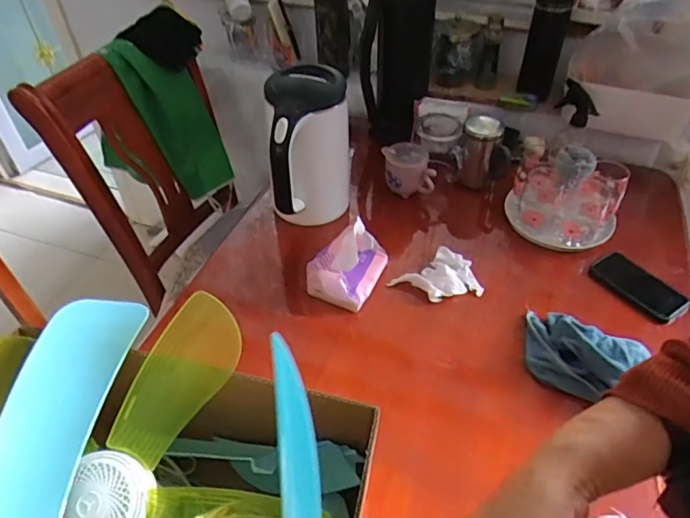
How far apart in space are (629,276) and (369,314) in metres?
0.426

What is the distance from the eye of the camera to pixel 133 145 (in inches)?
42.23

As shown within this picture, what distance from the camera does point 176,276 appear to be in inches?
47.08

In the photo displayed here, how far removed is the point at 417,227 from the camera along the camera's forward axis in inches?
41.69

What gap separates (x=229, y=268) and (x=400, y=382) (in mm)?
353

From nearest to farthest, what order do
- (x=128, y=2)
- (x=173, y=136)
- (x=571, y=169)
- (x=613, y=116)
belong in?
1. (x=571, y=169)
2. (x=613, y=116)
3. (x=173, y=136)
4. (x=128, y=2)

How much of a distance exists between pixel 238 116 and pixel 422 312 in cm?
78.3

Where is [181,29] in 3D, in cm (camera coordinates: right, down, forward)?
(-34.0, -47.7, 107.7)

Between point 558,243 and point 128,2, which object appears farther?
point 128,2

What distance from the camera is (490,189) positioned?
1.015m

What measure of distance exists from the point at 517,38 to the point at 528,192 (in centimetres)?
41.3

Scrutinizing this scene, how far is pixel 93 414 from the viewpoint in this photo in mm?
455

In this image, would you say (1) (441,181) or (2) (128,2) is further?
(2) (128,2)

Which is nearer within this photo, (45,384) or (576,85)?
(45,384)

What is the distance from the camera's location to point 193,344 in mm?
489

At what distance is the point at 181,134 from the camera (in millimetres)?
1140

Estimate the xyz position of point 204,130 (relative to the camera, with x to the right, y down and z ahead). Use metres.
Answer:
(-0.327, -0.301, 1.207)

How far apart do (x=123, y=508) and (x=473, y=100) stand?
40.59 inches

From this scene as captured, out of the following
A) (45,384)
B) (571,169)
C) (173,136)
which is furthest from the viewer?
(173,136)

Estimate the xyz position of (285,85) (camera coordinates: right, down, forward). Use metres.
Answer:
(-0.093, -0.270, 0.805)

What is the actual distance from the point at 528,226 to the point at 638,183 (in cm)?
36.4

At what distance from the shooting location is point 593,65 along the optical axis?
3.182 feet

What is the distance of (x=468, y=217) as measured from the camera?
107.5 centimetres
